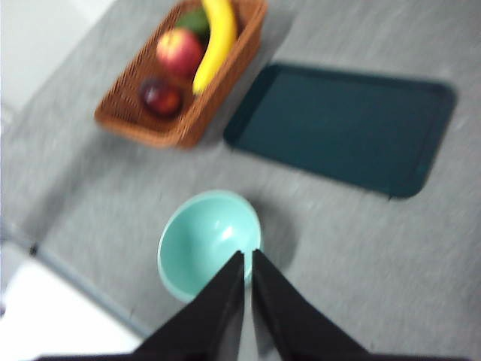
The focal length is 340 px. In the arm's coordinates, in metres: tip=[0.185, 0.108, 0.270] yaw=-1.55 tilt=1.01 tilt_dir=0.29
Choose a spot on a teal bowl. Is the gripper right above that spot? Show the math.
Teal bowl: pixel (209, 241)
Going straight down, the gripper lands at: (350, 349)
Error right in the picture ≈ -0.146 m
Error up in the picture ≈ 0.123 m
Picture right, in the arm's axes = (cos(yaw), sin(yaw)) = (cos(-1.55), sin(-1.55)) = (0.021, -1.000)
Picture up, in the arm's axes = (-sin(yaw), cos(yaw)) = (1.000, 0.021)
Move = error right * picture right + error up * picture up = -0.146 * (0.021, -1.000) + 0.123 * (1.000, 0.021) = (0.120, 0.149) m
Target = tip + move = (0.185, 0.108) + (0.120, 0.149) = (0.305, 0.257) m
Length of the move = sqrt(0.120^2 + 0.149^2) = 0.191 m
Lined up (within 0.02 m)? 0.191 >= 0.02, so no
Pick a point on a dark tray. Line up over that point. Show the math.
Dark tray: pixel (342, 125)
Going straight down, the gripper lands at: (350, 349)
Error right in the picture ≈ 0.034 m, ignoring height (the point only appears left of the landing spot because of the viewpoint)
Error up in the picture ≈ 0.249 m
Picture right, in the arm's axes = (cos(yaw), sin(yaw)) = (cos(-1.55), sin(-1.55)) = (0.021, -1.000)
Picture up, in the arm's axes = (-sin(yaw), cos(yaw)) = (1.000, 0.021)
Move = error right * picture right + error up * picture up = 0.034 * (0.021, -1.000) + 0.249 * (1.000, 0.021) = (0.250, -0.029) m
Target = tip + move = (0.185, 0.108) + (0.250, -0.029) = (0.435, 0.079) m
Length of the move = sqrt(0.250^2 + (-0.029)^2) = 0.252 m
Lined up before moving (within 0.02 m)? 0.252 >= 0.02, so no
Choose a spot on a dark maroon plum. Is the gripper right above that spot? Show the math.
Dark maroon plum: pixel (162, 95)
Going straight down, the gripper lands at: (350, 349)
Error right in the picture ≈ -0.208 m
Error up in the picture ≈ 0.341 m
Picture right, in the arm's axes = (cos(yaw), sin(yaw)) = (cos(-1.55), sin(-1.55)) = (0.021, -1.000)
Picture up, in the arm's axes = (-sin(yaw), cos(yaw)) = (1.000, 0.021)
Move = error right * picture right + error up * picture up = -0.208 * (0.021, -1.000) + 0.341 * (1.000, 0.021) = (0.337, 0.215) m
Target = tip + move = (0.185, 0.108) + (0.337, 0.215) = (0.522, 0.323) m
Length of the move = sqrt(0.337^2 + 0.215^2) = 0.400 m
Lined up (within 0.02 m)? 0.400 >= 0.02, so no
